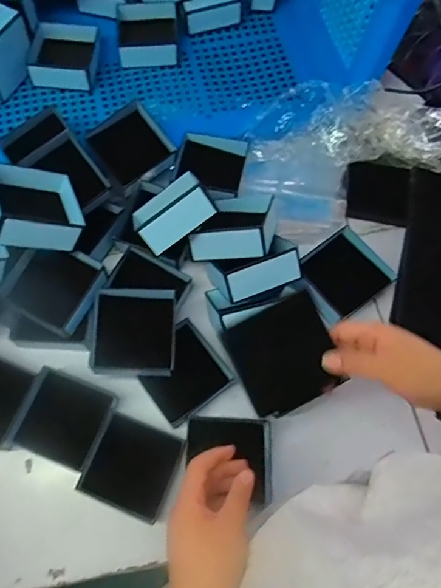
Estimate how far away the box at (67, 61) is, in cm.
74.6
